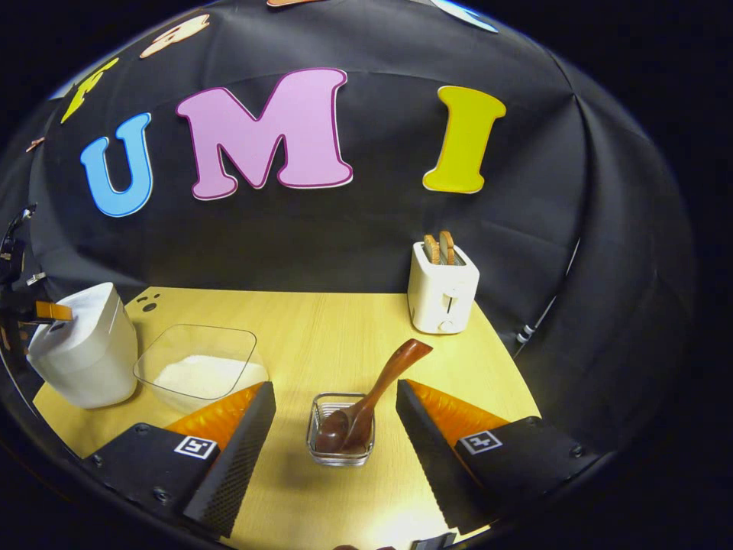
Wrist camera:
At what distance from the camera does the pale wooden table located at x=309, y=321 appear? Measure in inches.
22.1
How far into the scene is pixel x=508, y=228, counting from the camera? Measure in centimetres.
53.7
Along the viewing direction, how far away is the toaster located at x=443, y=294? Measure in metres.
0.462
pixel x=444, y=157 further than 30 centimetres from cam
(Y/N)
Y.
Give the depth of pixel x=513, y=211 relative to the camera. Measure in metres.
0.512
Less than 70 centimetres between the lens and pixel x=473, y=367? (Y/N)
Y.
